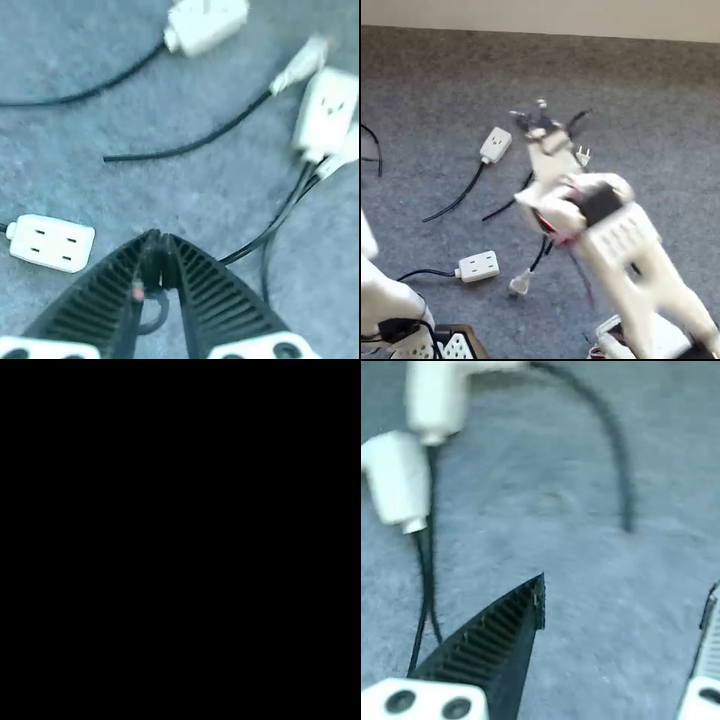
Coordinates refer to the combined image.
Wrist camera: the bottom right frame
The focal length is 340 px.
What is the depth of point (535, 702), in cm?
22.6
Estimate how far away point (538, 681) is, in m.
0.223
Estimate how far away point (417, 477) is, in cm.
19.0
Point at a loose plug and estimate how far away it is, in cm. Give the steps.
Position in the image: (393, 481)
Endpoints: (371, 495), (418, 442)
Span in pixels = √((418 - 371)² + (495 - 442)²) = 71 px
True span ≈ 4.0 cm
Depth = focal length × true span / span in pixels = 340 × 4.0 / 71 = 19.2 cm
